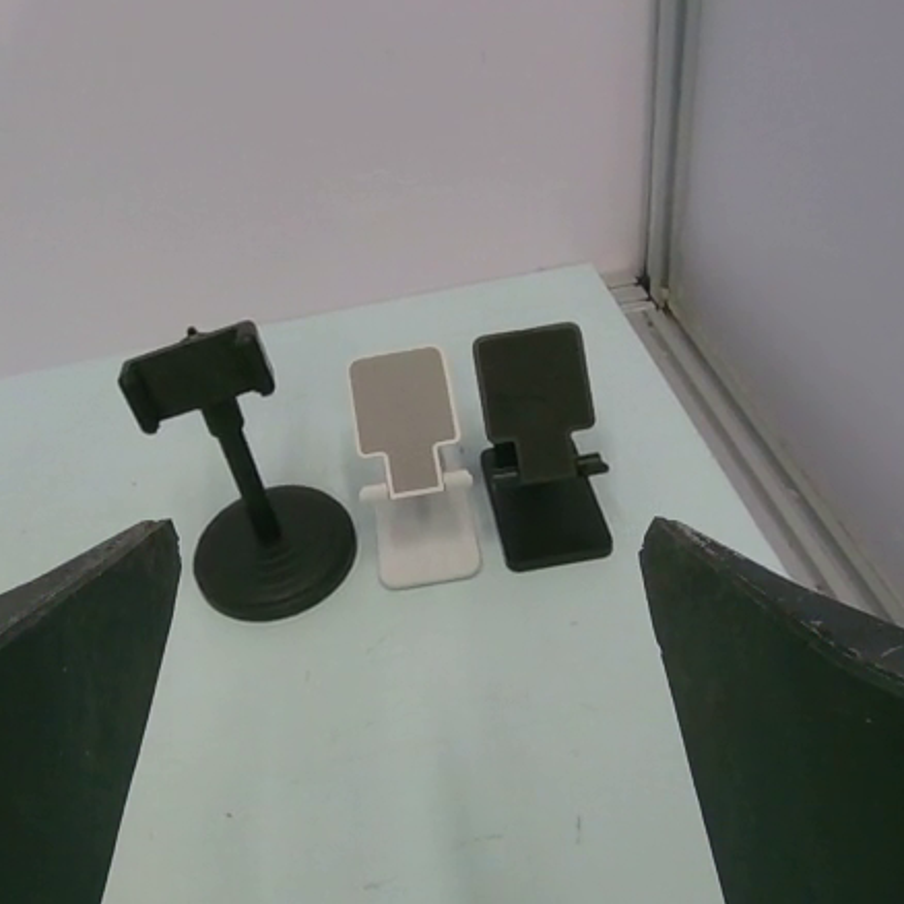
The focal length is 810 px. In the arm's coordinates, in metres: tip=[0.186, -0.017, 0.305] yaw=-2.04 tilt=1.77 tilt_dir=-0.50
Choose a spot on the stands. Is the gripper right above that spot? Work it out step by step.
Stands: at (415, 467)
Spot straight below the gripper: below the picture
Offset right in the picture ~ -0.033 m
Offset up in the picture ~ 0.270 m
Picture right, in the arm's axes = (cos(yaw), sin(yaw)) = (cos(-2.04), sin(-2.04)) = (-0.452, -0.892)
Picture up, in the arm's axes = (-sin(yaw), cos(yaw)) = (0.892, -0.452)
Move = offset right * picture right + offset up * picture up = -0.033 * (-0.452, -0.892) + 0.270 * (0.892, -0.452) = (0.256, -0.093) m
Target = tip + move = (0.186, -0.017) + (0.256, -0.093) = (0.442, -0.110) m
Distance to move = sqrt(0.256**2 + (-0.093)**2) = 0.272 m
Lined up (within 0.02 m)? 0.272 >= 0.02, so no
